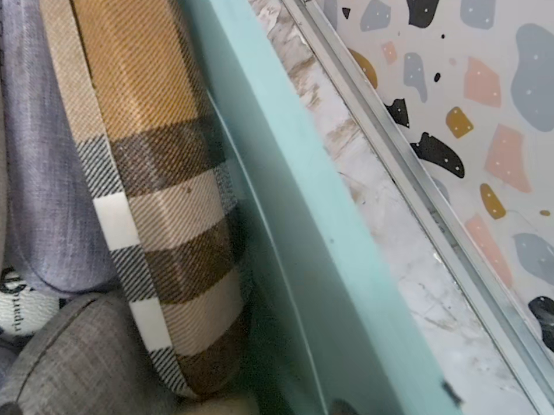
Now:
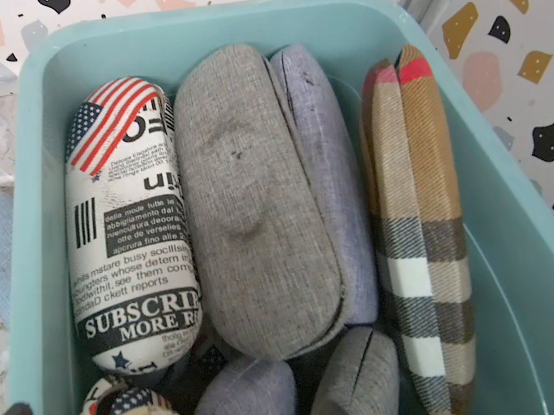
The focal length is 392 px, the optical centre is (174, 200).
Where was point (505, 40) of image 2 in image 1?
out of view
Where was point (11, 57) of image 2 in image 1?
out of view
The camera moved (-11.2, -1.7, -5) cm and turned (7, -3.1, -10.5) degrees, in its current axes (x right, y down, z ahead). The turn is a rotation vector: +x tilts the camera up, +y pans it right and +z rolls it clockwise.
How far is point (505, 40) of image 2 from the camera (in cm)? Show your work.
Match in image 1: out of view, so can't triangulate
Depth ≈ 38.2 cm
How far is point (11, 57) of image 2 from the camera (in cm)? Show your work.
Match in image 1: out of view, so can't triangulate
Depth ≈ 45.8 cm
